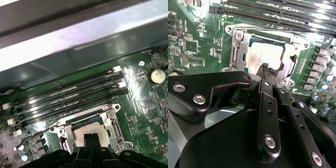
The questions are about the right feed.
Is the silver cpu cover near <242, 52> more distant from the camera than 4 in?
yes
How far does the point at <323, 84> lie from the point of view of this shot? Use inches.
7.4 in
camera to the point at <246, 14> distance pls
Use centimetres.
15.1 cm
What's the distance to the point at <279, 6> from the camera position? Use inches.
5.7 in
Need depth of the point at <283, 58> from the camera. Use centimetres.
16.4 cm
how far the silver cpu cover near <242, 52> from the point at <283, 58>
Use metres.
0.050 m
